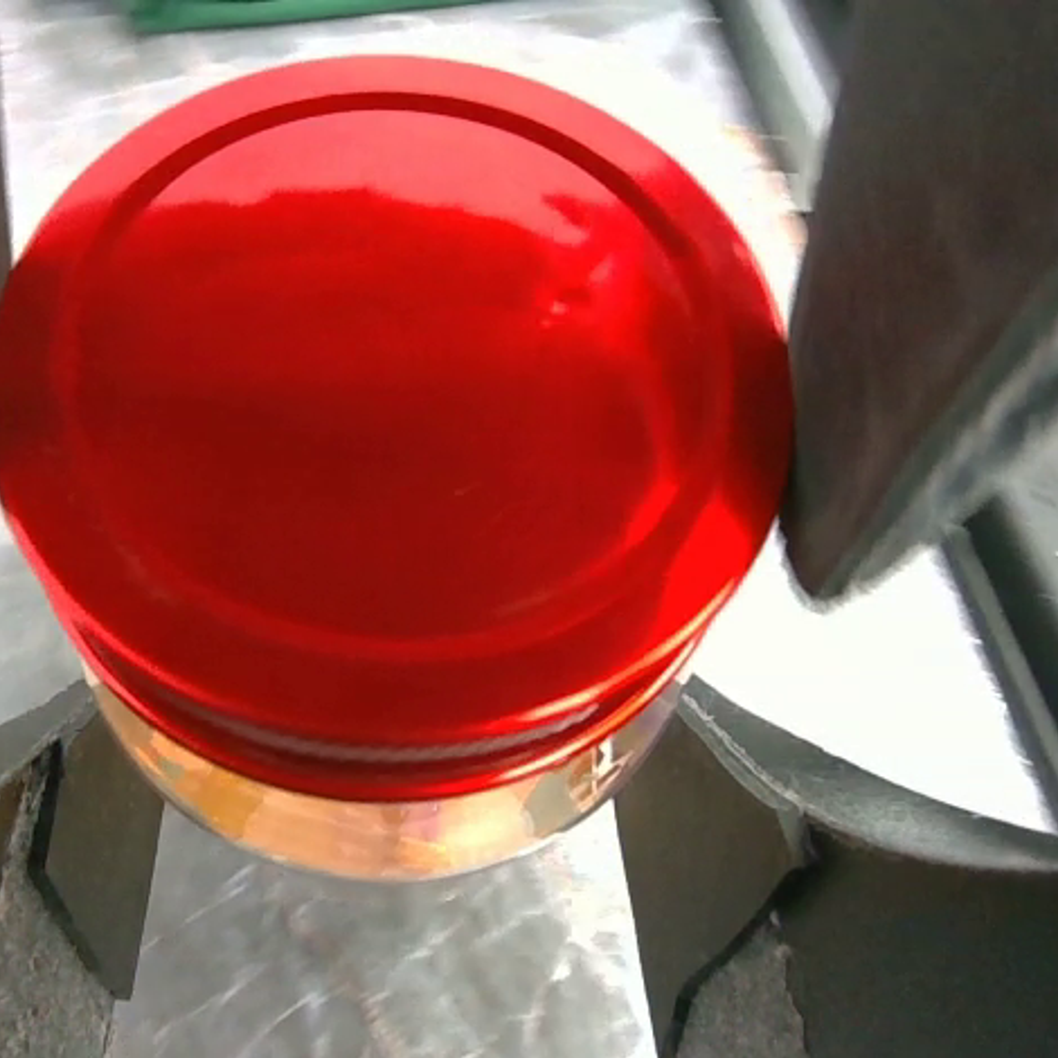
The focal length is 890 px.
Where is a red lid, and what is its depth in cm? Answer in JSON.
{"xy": [388, 404], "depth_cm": 6.4}
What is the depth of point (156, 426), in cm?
6.4
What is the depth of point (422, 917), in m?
0.170
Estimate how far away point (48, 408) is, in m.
0.065
